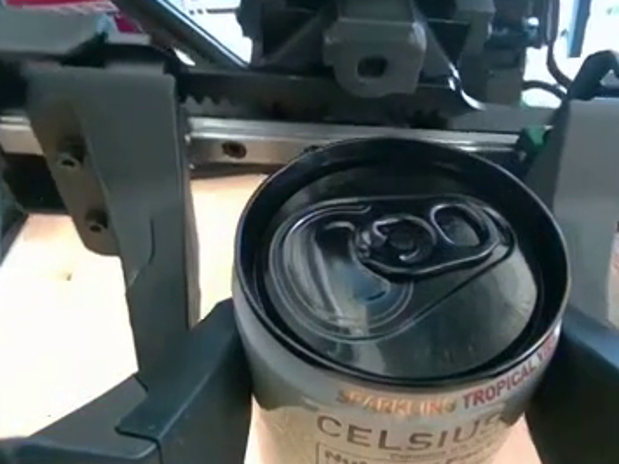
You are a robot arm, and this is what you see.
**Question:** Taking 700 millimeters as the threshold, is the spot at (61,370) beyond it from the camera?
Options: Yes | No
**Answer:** No

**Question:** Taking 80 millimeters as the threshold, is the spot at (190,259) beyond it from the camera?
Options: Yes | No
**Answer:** Yes

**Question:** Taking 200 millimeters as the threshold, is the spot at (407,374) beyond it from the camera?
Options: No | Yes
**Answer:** No

